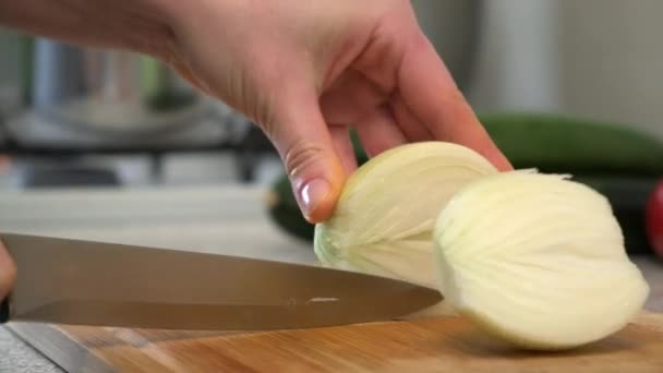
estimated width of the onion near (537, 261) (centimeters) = 8
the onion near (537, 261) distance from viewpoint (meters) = 0.57
